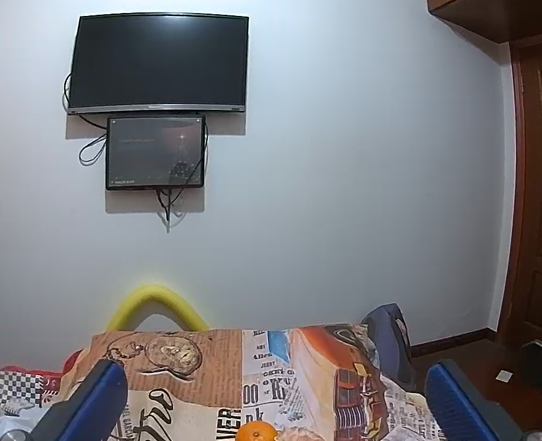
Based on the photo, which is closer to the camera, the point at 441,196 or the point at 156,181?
the point at 156,181

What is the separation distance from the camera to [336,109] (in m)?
1.636

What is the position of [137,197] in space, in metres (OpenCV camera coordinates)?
(-0.546, -0.101, 1.419)

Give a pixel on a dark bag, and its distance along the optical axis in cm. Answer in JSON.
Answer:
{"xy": [389, 339], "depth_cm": 155.7}

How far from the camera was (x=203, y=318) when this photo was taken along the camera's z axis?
1545 millimetres

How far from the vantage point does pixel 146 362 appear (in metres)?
0.668

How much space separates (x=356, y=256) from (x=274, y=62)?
3.270 ft

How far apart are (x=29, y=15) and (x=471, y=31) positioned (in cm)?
245.1

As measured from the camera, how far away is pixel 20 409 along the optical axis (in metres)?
0.641

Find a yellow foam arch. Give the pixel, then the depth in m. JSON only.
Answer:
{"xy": [153, 294], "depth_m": 1.431}

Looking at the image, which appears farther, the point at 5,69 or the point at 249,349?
the point at 5,69

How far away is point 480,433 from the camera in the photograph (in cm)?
6.6

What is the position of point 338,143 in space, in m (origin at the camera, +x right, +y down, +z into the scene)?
(0.312, -0.360, 1.654)

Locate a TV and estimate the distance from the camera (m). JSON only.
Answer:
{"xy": [159, 64], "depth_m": 1.320}

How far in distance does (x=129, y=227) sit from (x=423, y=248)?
149.0 centimetres

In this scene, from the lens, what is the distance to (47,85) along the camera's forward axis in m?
1.251

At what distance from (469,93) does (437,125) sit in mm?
373

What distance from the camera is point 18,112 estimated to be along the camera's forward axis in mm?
1221

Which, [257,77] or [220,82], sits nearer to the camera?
[220,82]

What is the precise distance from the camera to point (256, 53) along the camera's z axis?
4.929 ft
